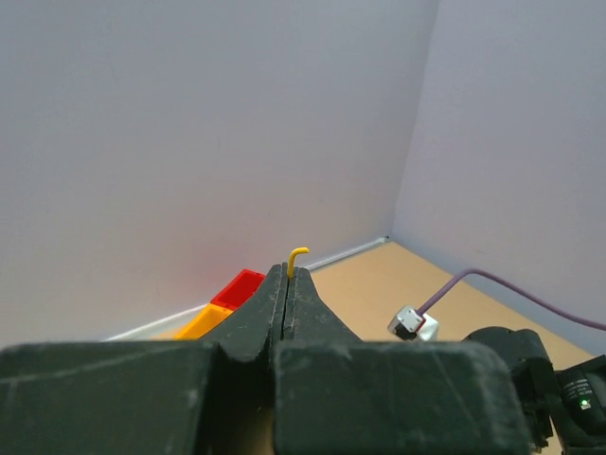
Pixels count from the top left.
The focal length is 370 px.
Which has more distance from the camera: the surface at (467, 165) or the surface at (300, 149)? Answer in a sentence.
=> The surface at (467, 165) is further away.
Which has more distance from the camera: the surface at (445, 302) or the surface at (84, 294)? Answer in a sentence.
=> The surface at (445, 302) is further away.
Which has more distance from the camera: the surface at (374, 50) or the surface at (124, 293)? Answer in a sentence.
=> The surface at (374, 50) is further away.
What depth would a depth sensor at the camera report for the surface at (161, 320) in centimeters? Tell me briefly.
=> About 71.1 centimeters.
